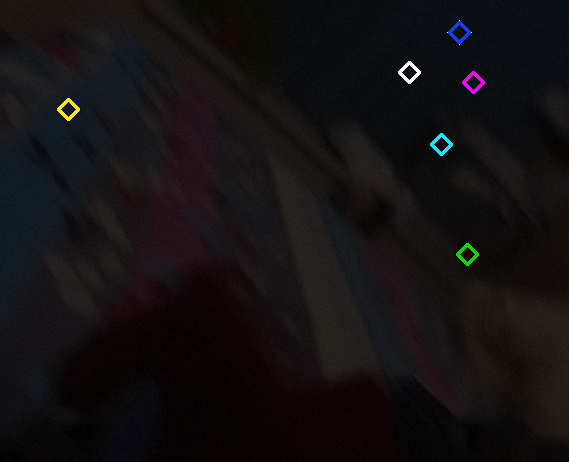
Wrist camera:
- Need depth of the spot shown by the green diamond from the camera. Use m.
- 2.60 meters
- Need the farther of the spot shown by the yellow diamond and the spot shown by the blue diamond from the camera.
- The spot shown by the blue diamond
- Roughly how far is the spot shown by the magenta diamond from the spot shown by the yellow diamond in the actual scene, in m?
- 2.48 meters
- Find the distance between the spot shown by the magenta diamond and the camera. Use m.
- 2.82 meters
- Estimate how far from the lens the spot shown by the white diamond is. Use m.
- 2.77 meters
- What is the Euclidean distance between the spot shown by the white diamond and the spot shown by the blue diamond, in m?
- 0.34 meters
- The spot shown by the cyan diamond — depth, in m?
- 2.72 meters
